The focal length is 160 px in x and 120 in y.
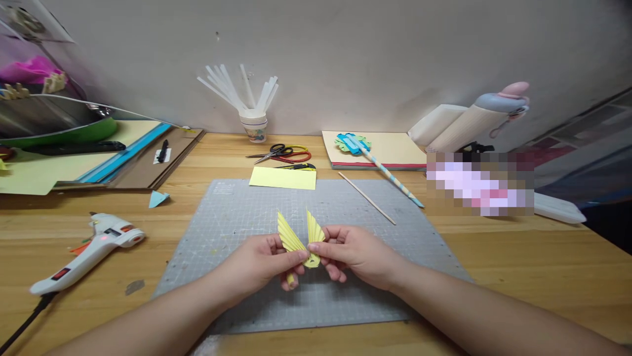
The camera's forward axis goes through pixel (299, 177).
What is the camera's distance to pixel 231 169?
1.265 feet

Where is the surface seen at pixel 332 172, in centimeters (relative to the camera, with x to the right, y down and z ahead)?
(8.3, -1.7, 39.5)

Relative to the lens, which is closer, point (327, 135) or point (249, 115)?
point (249, 115)

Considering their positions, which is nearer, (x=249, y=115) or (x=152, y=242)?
(x=152, y=242)

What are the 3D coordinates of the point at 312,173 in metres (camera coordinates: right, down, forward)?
(0.030, -0.012, 0.369)

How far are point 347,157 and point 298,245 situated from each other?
12.34 inches

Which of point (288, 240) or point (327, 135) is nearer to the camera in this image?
point (288, 240)

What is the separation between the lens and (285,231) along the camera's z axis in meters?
0.216

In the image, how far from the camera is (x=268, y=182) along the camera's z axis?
349 mm

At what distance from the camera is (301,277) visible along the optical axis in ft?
0.742

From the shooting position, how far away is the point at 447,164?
373mm

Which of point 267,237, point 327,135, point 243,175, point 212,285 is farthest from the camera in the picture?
point 327,135

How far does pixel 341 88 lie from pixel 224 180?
1.376ft

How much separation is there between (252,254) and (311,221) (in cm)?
9.1

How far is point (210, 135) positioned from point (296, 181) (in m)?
0.362

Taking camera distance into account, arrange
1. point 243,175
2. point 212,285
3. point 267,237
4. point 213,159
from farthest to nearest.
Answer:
point 213,159, point 243,175, point 267,237, point 212,285

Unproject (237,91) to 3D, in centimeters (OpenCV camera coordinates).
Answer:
(-15.4, -28.5, 39.1)

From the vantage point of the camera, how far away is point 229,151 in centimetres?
44.4

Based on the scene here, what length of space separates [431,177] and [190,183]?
1.879ft

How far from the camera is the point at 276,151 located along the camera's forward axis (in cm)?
43.9

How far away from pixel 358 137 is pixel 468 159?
370 millimetres

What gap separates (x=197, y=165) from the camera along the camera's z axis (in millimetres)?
391

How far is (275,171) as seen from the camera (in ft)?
1.198
